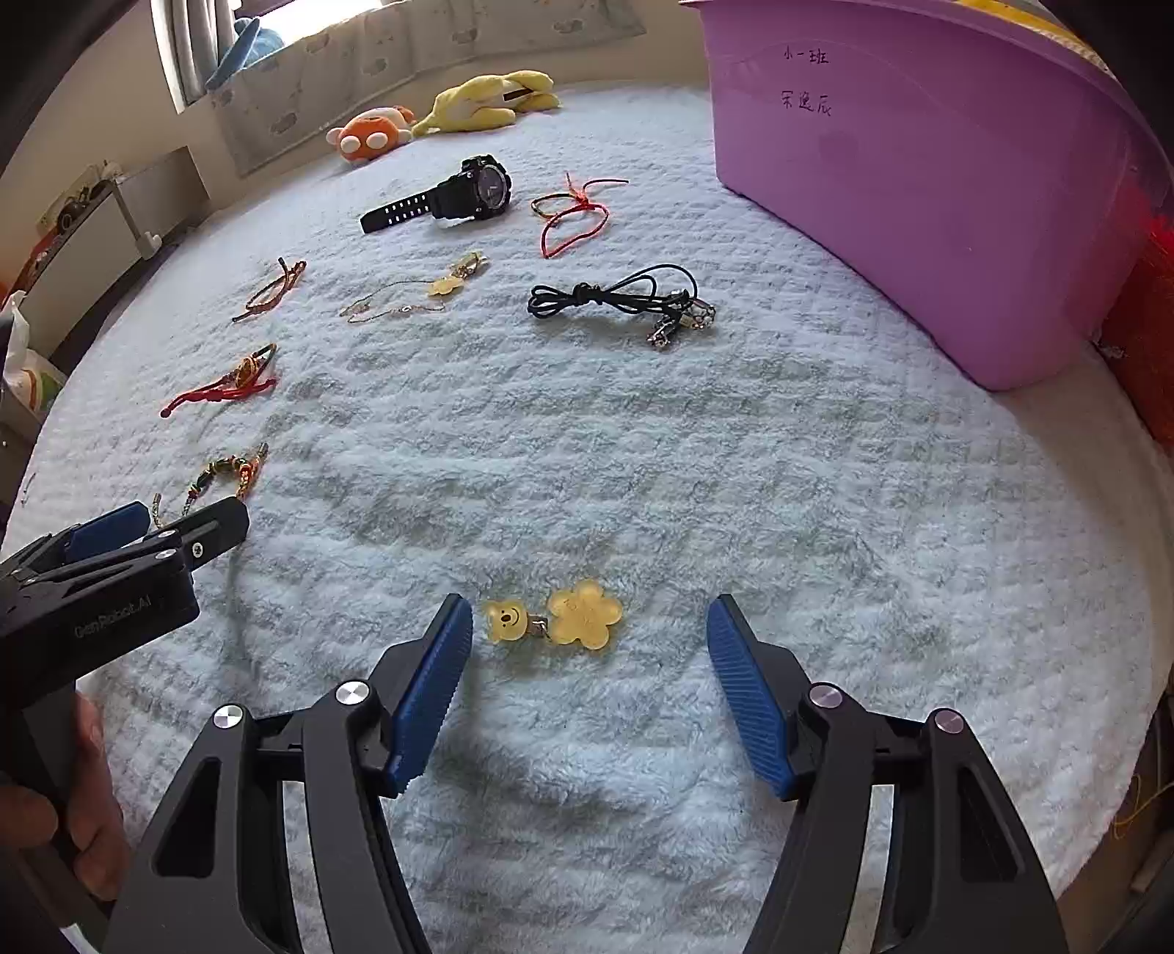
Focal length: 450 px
**What gripper opening do I need for the yellow charm at column 580, row 610?**
About 20 millimetres.

**How far does the camera sit from the pink plastic tub at column 894, row 173?**
140 millimetres or so.

